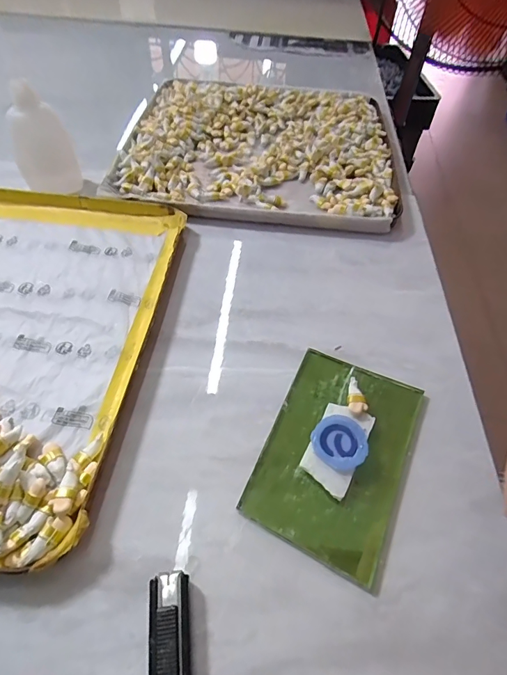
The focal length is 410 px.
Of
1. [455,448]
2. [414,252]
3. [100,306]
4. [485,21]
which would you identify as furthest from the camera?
[485,21]

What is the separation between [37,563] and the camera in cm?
15.8

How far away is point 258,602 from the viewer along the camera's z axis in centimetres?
16.7

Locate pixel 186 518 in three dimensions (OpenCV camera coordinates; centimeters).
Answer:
(-3.0, 8.2, 18.4)

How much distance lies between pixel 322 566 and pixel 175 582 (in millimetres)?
62

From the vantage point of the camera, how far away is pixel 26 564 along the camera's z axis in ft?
0.525

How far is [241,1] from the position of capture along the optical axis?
72.8cm

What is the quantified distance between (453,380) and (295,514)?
12.1 cm

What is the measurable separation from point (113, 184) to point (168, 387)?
0.621 ft

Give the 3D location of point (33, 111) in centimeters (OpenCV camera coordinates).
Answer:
(-15.6, -16.0, 28.6)

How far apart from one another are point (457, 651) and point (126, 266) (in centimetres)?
26.7

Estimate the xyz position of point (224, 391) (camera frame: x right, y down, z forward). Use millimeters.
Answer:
(-16, 30, 226)

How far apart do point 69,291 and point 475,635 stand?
0.902 feet

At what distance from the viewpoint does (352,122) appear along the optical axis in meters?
0.396

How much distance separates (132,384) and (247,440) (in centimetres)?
7.2

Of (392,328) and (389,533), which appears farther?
(392,328)

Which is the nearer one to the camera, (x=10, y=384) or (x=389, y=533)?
(x=389, y=533)

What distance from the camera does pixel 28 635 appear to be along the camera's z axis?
15.5cm

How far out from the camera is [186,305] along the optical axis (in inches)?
10.48

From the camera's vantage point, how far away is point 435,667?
0.156 m

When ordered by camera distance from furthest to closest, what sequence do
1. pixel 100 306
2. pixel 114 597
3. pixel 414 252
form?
pixel 414 252 → pixel 100 306 → pixel 114 597

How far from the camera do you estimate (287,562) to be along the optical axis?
0.576 feet

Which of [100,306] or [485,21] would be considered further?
[485,21]
